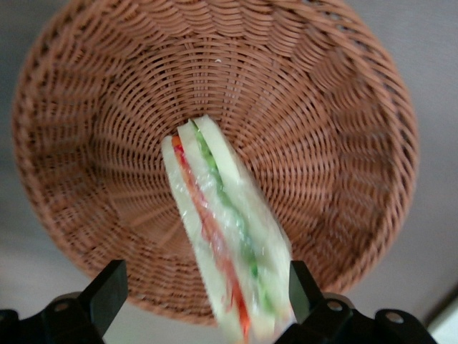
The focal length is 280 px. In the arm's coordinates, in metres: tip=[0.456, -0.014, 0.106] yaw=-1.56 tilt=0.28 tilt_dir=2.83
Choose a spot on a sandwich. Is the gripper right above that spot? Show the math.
Sandwich: pixel (237, 238)
Spot straight below the gripper: (214, 243)
Offset right in the picture ≈ 0.015 m
Offset up in the picture ≈ 0.002 m
Picture right, in the arm's axes = (cos(yaw), sin(yaw)) = (cos(-1.56), sin(-1.56)) = (0.011, -1.000)
Picture up, in the arm's axes = (-sin(yaw), cos(yaw)) = (1.000, 0.011)
Move = offset right · picture right + offset up · picture up = 0.015 · (0.011, -1.000) + 0.002 · (1.000, 0.011) = (0.002, -0.015) m
New position = tip + move = (0.456, -0.014) + (0.002, -0.015) = (0.458, -0.029) m
Length of the move = √(0.002² + (-0.015)²) = 0.015 m
Lined up (within 0.02 m)? 0.015 < 0.02, so yes
